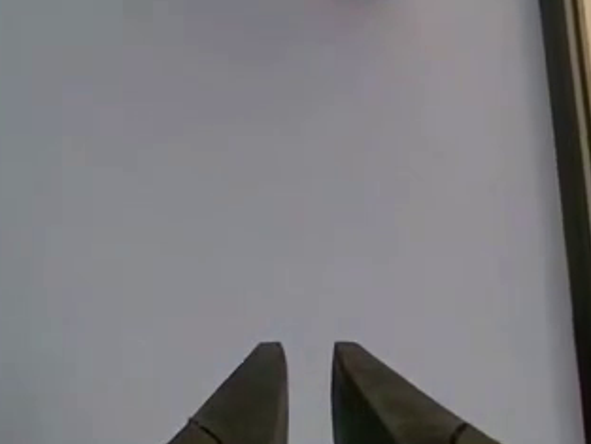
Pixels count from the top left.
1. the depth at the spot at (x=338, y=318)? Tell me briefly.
The scene depth at the spot at (x=338, y=318) is 33.0 centimetres.
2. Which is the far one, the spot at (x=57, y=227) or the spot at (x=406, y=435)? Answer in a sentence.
Depth comparison of the spot at (x=57, y=227) and the spot at (x=406, y=435): the farther is the spot at (x=57, y=227).
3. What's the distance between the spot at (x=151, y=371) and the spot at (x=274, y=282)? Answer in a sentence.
The real-world distance between the spot at (x=151, y=371) and the spot at (x=274, y=282) is approximately 7.9 centimetres.
